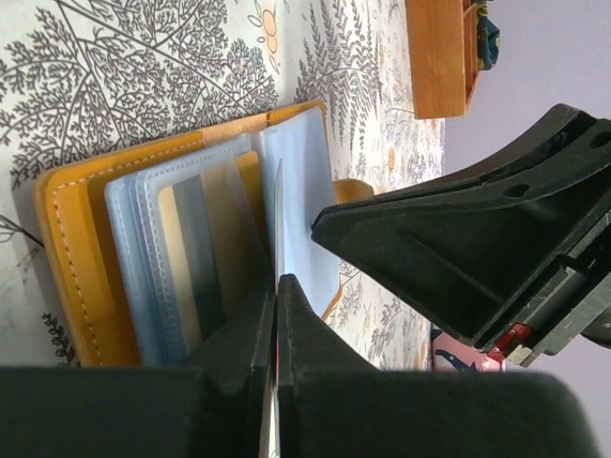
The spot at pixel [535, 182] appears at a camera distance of 17.4 cm.
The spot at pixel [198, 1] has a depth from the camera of 13.9 cm.
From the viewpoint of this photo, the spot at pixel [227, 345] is 8.7 cm away.
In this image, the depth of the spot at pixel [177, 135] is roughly 12.6 cm.
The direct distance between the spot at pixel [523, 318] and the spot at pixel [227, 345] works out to 14.0 cm.
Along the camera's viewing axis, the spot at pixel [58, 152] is 9.5 cm out.
